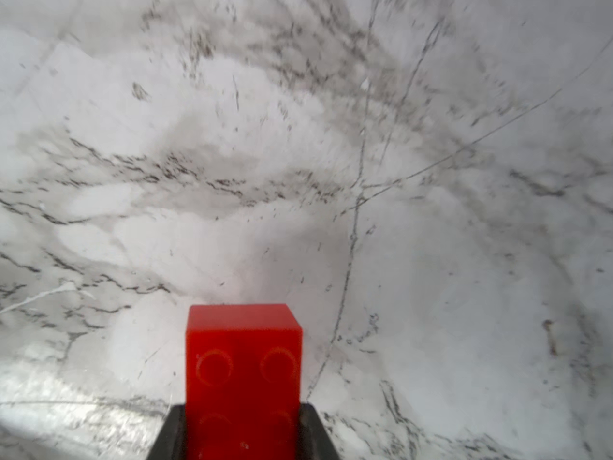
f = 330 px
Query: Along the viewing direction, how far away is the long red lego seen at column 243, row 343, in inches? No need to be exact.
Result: 3 in.
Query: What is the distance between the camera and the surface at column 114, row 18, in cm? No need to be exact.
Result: 12 cm.
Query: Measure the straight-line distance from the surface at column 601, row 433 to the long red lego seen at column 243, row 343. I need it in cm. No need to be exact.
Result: 20 cm.
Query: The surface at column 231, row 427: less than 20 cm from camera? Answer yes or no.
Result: Yes.
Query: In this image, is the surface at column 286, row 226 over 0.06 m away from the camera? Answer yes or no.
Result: Yes.
